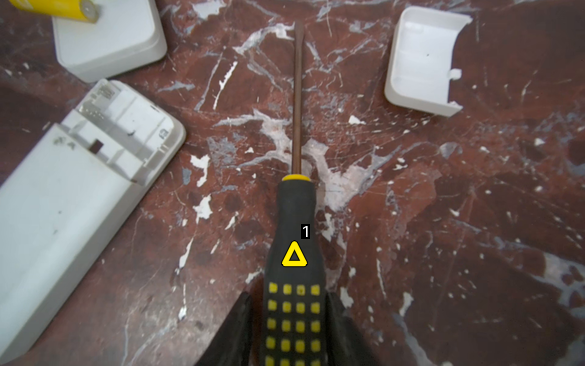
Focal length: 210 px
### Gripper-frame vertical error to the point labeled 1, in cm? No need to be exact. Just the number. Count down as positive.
-3

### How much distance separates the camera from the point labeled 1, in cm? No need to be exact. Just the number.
8

